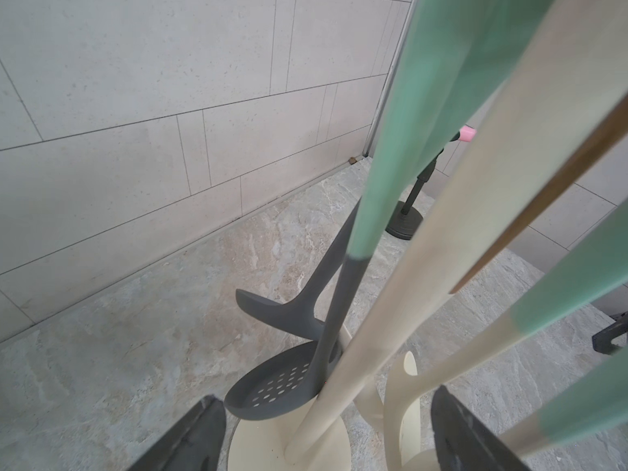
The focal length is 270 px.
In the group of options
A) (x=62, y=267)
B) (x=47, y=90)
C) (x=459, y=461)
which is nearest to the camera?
(x=459, y=461)

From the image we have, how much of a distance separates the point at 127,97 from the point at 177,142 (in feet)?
0.241

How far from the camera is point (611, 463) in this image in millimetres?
354

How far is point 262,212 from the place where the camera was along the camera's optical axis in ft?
1.803

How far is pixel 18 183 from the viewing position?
28.9 centimetres

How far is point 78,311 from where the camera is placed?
0.369 metres

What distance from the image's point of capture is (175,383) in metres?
0.332

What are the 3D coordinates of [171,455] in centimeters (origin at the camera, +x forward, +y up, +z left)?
(6.5, -5.0, 3.4)

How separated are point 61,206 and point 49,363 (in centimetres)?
16.8

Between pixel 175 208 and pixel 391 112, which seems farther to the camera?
pixel 175 208

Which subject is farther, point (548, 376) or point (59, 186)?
point (548, 376)

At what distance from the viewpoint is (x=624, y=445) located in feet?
1.226

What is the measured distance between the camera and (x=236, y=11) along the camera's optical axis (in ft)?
1.146

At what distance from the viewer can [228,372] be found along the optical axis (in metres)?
0.349

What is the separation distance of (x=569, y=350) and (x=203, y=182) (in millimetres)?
709

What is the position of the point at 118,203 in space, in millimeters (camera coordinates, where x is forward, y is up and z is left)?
(370, 38, 249)

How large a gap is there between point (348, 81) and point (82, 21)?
43.2 centimetres
